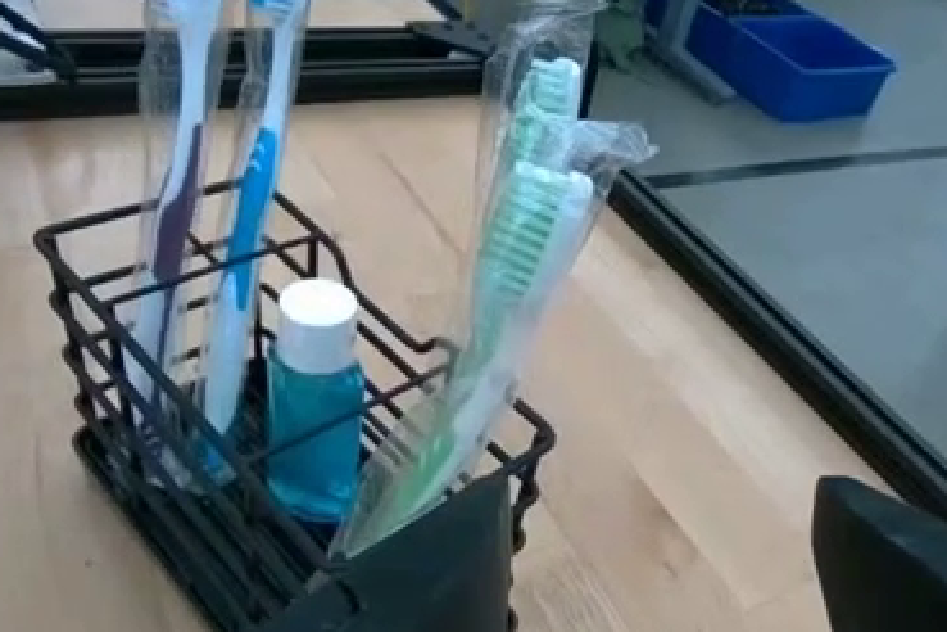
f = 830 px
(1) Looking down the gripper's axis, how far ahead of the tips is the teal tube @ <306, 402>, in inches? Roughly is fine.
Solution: 5 in
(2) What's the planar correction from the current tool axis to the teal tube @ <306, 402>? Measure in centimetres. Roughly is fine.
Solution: 9 cm left; 4 cm down
